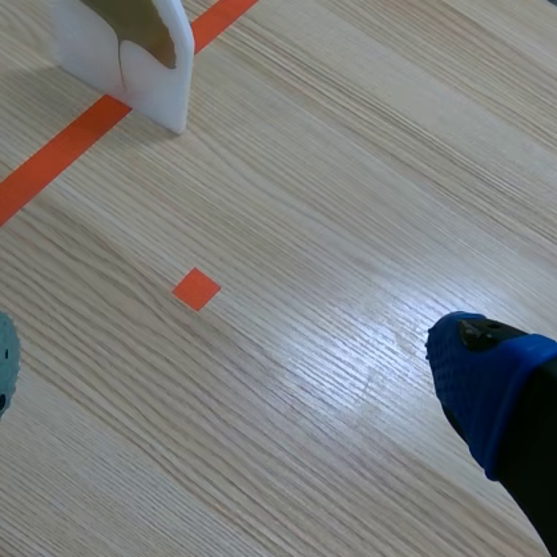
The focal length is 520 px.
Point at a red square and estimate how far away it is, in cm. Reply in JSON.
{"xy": [197, 289], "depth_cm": 29.3}
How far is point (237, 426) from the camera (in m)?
0.270
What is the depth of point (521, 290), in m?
0.333
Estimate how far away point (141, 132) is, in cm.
32.2
